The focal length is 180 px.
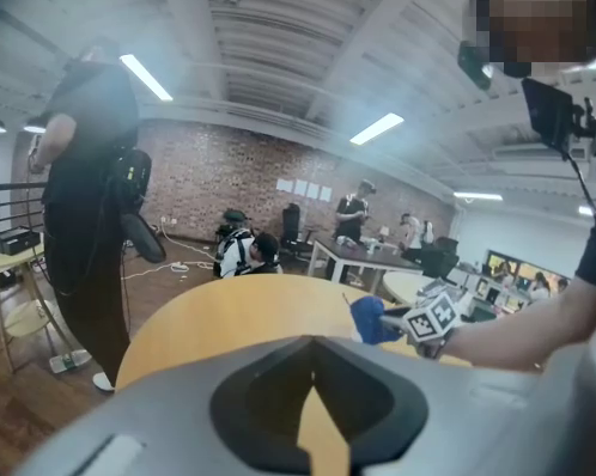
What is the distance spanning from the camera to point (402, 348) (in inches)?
18.26

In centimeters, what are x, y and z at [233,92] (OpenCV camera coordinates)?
(-111.9, -254.8, 262.3)

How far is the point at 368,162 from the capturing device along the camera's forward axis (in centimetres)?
353.7

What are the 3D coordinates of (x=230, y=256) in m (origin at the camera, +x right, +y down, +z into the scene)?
(-0.612, 0.163, 1.577)

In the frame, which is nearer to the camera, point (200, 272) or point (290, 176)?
point (200, 272)

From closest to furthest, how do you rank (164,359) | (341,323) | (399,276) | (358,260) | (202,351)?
(164,359) < (202,351) < (341,323) < (399,276) < (358,260)

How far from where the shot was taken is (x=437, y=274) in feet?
5.762

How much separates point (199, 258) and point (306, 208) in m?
2.119

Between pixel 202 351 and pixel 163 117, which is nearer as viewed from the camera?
pixel 202 351

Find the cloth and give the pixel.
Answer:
[369, 319]

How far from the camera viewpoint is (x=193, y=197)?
10.053 feet

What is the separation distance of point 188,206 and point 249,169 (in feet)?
4.331

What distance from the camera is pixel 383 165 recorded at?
3605 mm

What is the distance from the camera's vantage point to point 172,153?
280.7 cm

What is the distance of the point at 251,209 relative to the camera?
3312mm

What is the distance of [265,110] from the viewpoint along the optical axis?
2.556 m

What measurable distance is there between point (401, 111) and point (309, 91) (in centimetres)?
140.3

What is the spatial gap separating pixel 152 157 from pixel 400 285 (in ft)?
13.701
